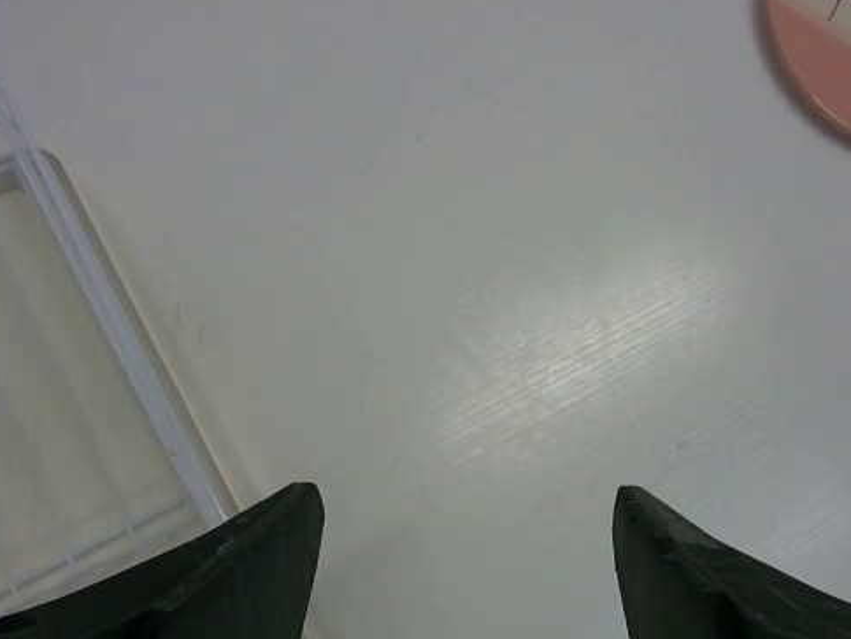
In gripper-forward terms, how far away is the rack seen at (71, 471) from the tips?
13.7 cm
Should the TCP slide left or right to align with the rack?
left
